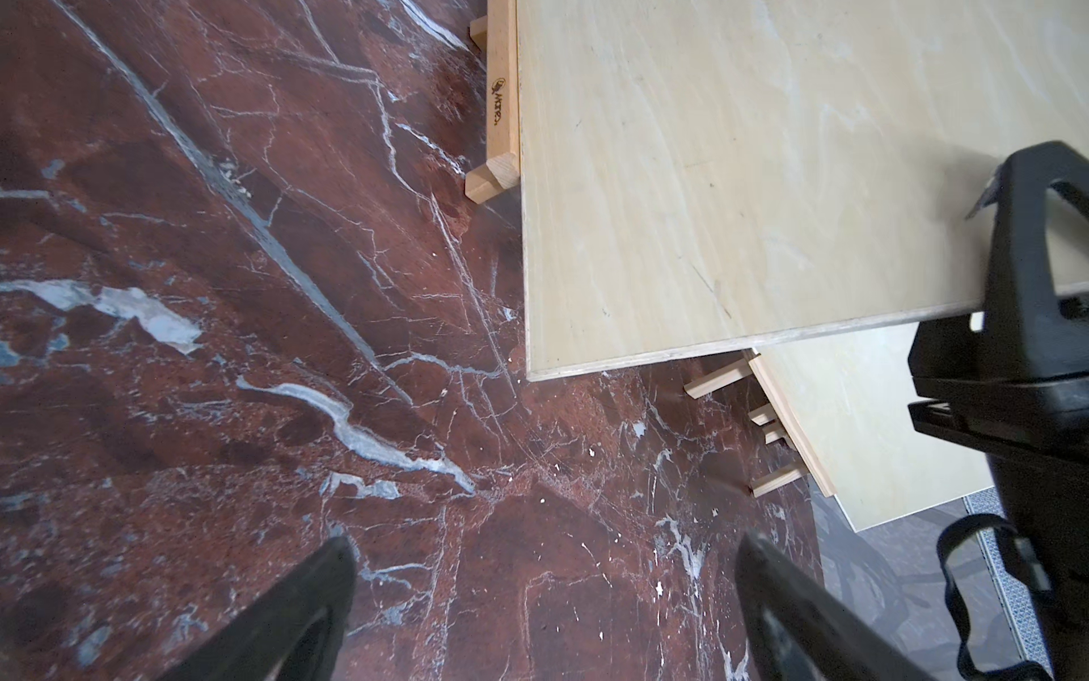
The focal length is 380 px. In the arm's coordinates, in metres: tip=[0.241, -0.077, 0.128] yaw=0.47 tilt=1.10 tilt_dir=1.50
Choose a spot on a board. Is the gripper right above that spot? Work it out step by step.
Board: pixel (762, 152)
Spot straight below the gripper: (352, 536)
Error right in the image ~ 0.103 m
Error up in the image ~ 0.163 m
Image right, in the arm's axes = (cos(yaw), sin(yaw)) = (cos(0.47), sin(0.47)) = (0.892, 0.453)
Image up, in the arm's axes = (-sin(yaw), cos(yaw)) = (-0.453, 0.892)
Move = error right * image right + error up * image up = 0.103 * (0.892, 0.453) + 0.163 * (-0.453, 0.892) = (0.018, 0.192) m
New position = tip + move = (0.241, -0.077) + (0.018, 0.192) = (0.259, 0.115) m
Distance to move = sqrt(0.018**2 + 0.192**2) = 0.193 m
Lined up (within 0.02 m)? 0.193 >= 0.02, so no
